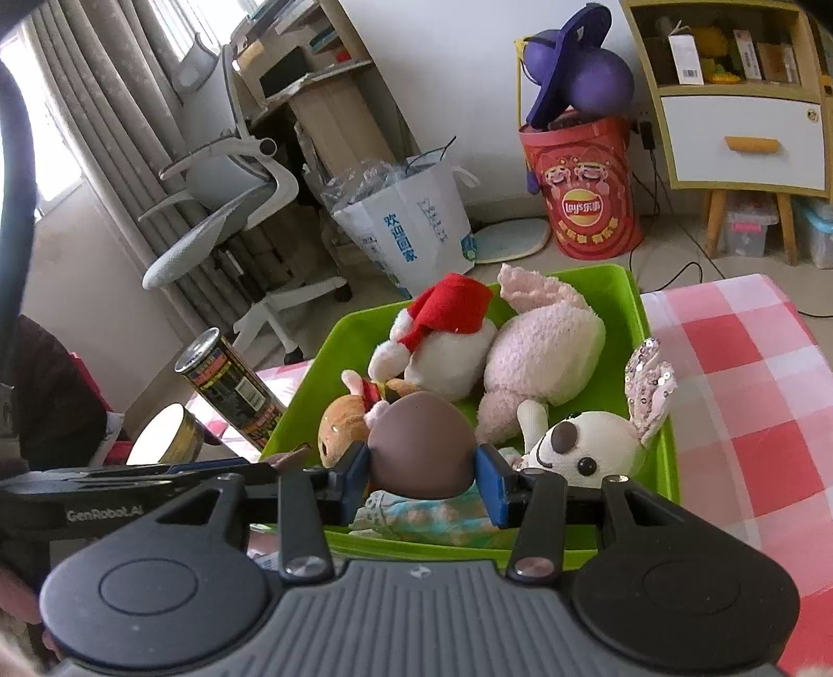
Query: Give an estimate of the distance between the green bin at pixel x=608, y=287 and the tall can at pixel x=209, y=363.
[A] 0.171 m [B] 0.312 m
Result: [B]
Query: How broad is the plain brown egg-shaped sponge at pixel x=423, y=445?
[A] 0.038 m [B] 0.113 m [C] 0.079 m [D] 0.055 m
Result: [A]
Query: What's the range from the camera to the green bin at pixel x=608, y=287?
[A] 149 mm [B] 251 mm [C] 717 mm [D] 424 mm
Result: [B]
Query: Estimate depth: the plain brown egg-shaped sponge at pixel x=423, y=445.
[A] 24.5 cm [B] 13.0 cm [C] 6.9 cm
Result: [B]
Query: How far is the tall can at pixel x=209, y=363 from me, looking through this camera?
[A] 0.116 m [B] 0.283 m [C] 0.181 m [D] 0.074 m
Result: [B]
